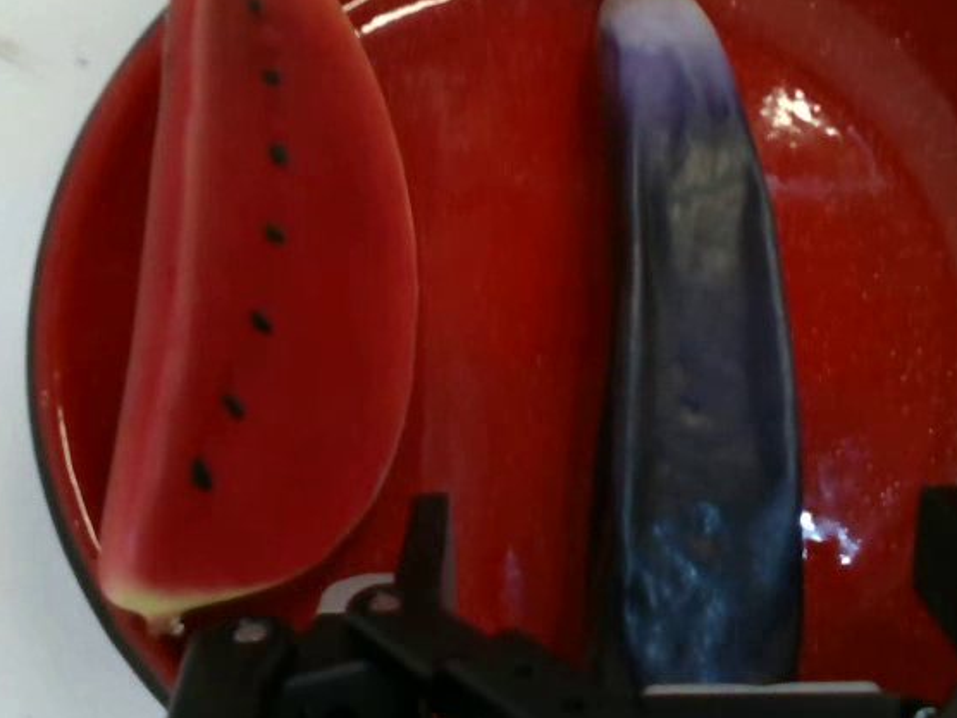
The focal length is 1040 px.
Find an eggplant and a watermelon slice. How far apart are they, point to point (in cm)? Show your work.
Eggplant: pixel (703, 495), depth ≈ 19.9 cm
Watermelon slice: pixel (267, 391), depth ≈ 19.4 cm
Difference in the image plane ≈ 8.4 cm
Depth difference = 19.9 − 19.4 = 0.5 cm
Total distance = √(difference in the image plane² + depth difference²) = √(8.4² + 0.5²) = 8.4 cm
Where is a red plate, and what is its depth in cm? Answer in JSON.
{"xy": [883, 43], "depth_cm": 25.1}
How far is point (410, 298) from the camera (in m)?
0.244
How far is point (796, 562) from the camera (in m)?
0.200
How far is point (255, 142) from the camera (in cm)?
19.9
